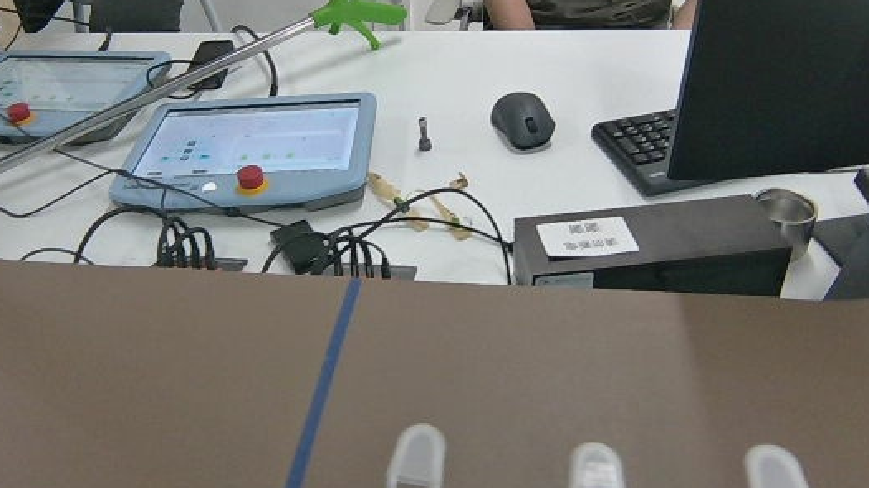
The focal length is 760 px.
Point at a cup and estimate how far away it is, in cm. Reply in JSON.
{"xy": [792, 212], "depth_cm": 73.3}
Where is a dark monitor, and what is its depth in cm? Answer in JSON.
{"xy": [806, 73], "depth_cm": 57.5}
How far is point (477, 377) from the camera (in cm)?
52.1
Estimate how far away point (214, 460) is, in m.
0.483
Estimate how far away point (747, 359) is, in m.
0.516
